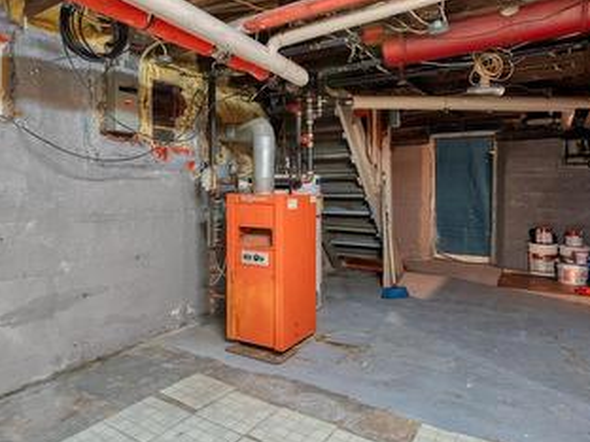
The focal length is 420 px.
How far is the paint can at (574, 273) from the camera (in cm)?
490.2
